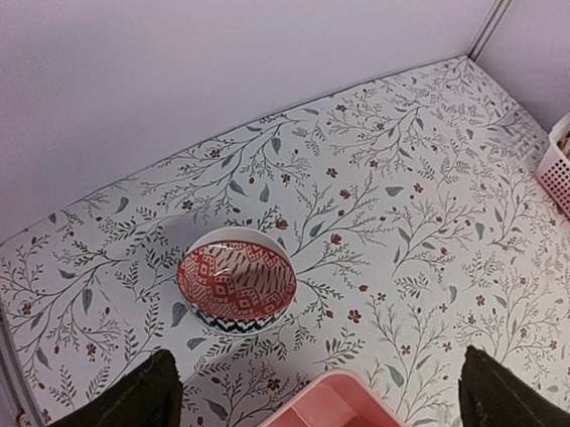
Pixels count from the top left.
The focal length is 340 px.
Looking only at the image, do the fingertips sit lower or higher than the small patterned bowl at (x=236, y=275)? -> lower
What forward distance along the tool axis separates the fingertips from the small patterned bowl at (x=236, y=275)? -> about 237 mm
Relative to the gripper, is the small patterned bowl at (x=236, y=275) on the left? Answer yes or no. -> yes
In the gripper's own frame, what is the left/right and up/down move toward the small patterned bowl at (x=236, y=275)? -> 95 mm left, 150 mm down
